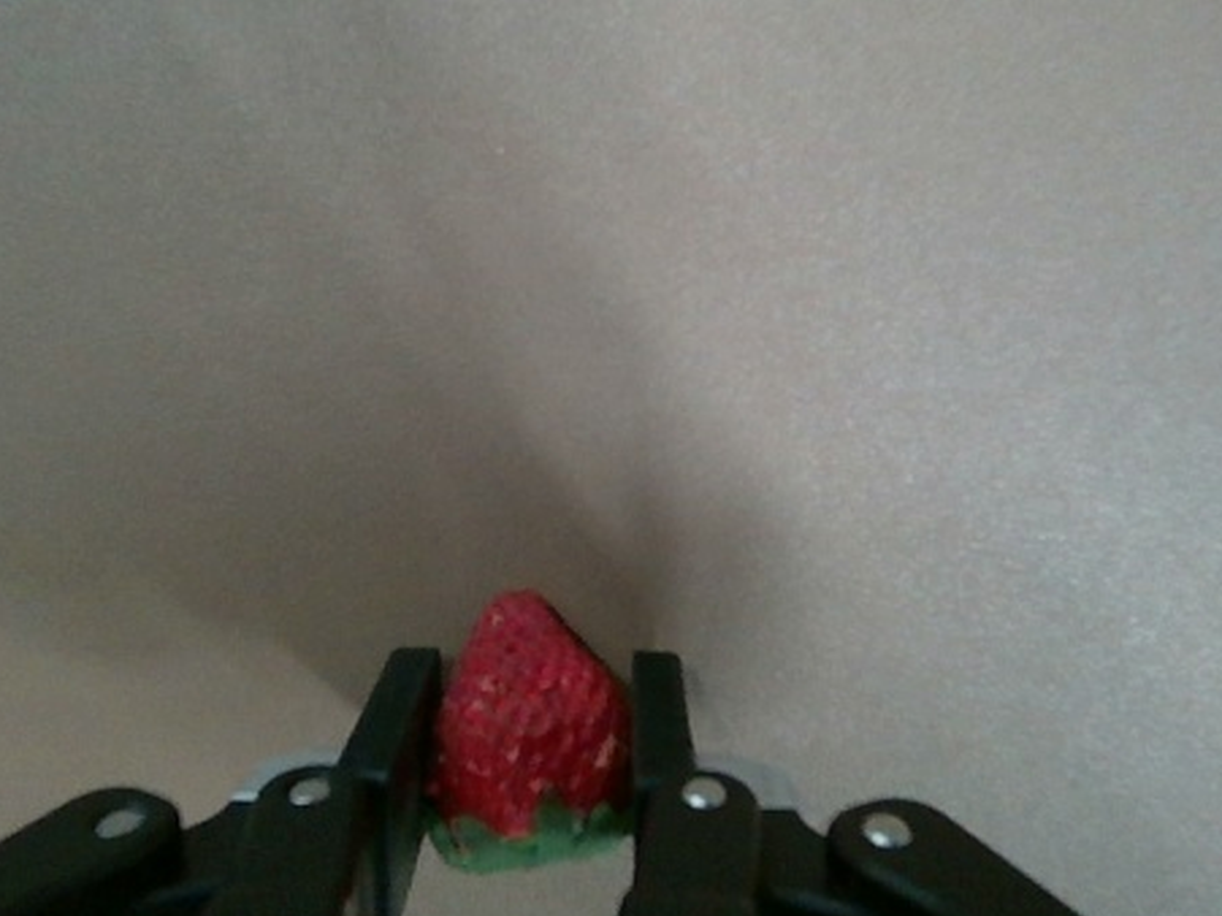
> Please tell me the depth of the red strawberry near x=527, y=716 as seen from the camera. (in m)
0.137 m
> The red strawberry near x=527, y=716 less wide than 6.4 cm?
yes
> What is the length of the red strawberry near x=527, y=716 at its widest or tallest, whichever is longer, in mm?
37 mm
